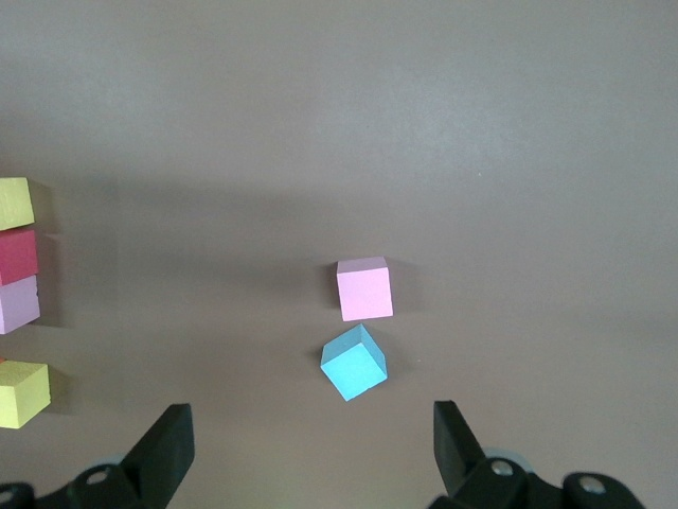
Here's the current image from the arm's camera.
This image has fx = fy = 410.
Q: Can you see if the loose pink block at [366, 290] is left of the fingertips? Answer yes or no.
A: No.
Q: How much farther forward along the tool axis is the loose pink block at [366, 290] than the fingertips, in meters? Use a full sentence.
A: The approach depth from the fingertips to the loose pink block at [366, 290] is about 0.311 m.
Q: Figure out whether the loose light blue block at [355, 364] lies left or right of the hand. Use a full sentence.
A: The lateral correction needed for the loose light blue block at [355, 364] is to the right.
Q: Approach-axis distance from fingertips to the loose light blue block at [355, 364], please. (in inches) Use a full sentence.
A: The fingertips would come level with the loose light blue block at [355, 364] after a forward move of 12.9 in.
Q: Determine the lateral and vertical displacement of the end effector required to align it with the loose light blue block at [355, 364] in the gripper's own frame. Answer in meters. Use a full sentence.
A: It's 0.031 m right and 0.111 m down in the gripper's frame.
